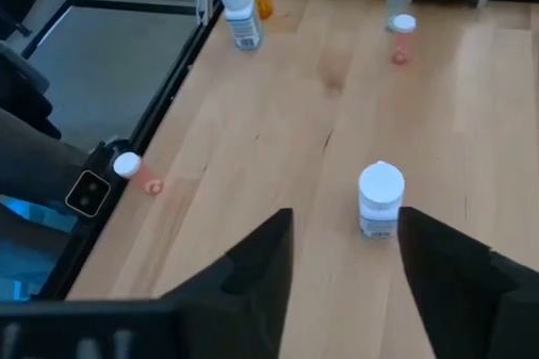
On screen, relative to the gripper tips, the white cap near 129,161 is higher.
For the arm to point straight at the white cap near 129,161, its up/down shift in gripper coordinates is 6.8 centimeters down.
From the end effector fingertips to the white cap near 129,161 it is 33.5 centimeters.
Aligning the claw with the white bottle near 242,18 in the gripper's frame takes 11.8 centimeters to the left and 7.9 centimeters up.
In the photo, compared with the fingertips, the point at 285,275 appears lower.
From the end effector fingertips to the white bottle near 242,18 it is 44.1 centimeters.
